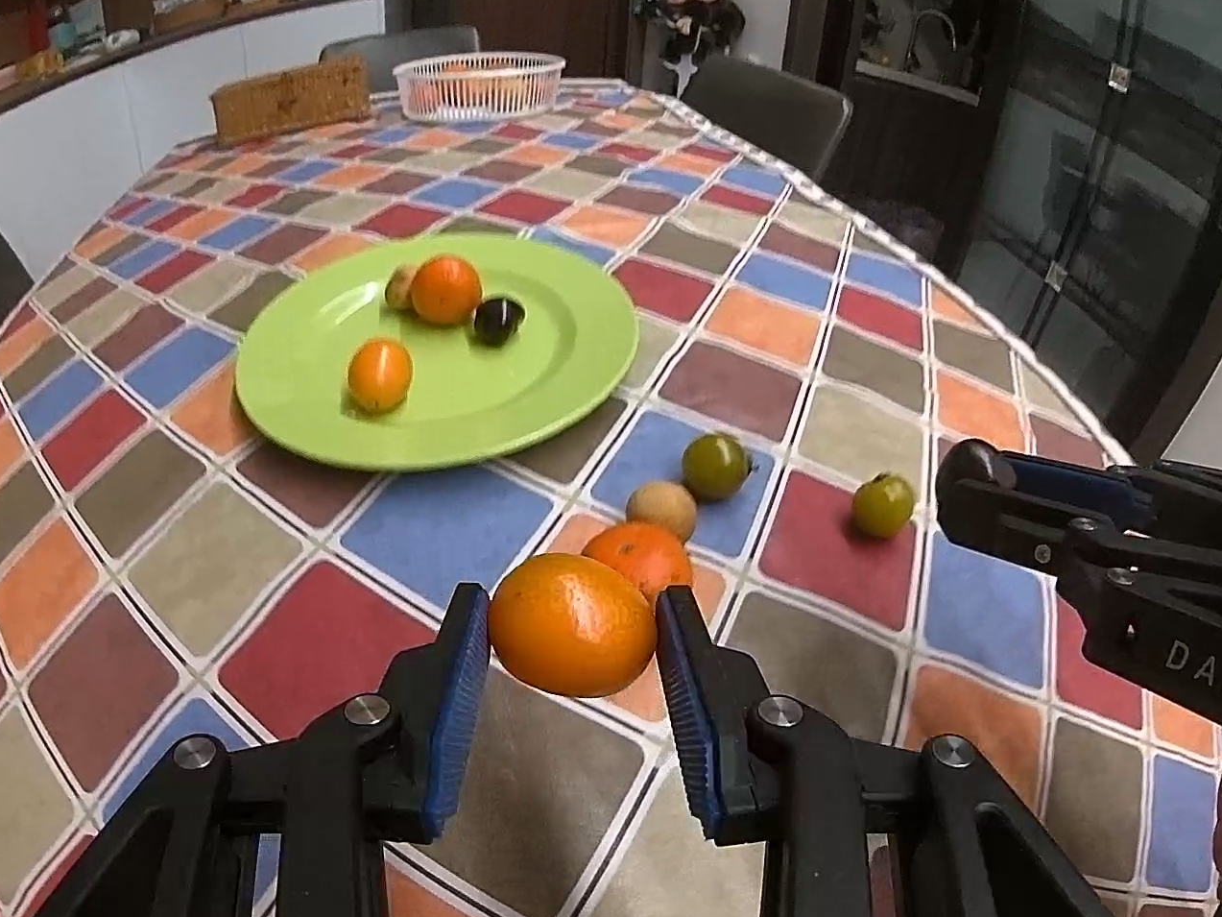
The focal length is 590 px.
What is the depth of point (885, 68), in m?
1.635
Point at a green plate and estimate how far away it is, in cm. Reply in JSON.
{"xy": [311, 395], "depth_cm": 27.5}
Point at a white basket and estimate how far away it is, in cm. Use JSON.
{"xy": [481, 81], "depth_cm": 69.0}
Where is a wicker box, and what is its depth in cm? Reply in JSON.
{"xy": [289, 99], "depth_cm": 71.2}
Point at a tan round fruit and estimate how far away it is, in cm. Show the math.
Pixel: (661, 505)
Opposite edges: (631, 493), (696, 519)
Apparent size = √((696 − 631)² + (519 − 493)²) = 70 px
True size ≈ 2.6 cm
Depth = focal length × true size / apparent size = 590 × 2.6 / 70 = 21.9 cm
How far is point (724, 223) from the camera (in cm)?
47.2
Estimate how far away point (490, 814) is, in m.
0.154
